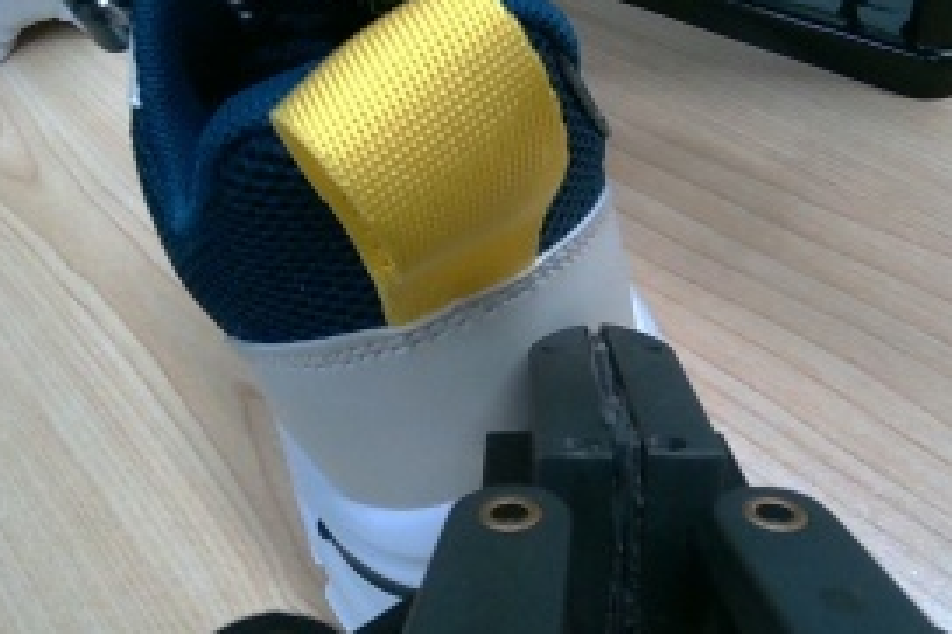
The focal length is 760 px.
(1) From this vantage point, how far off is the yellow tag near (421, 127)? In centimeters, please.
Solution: 7.8
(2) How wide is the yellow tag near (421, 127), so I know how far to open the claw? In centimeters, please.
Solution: 2.7
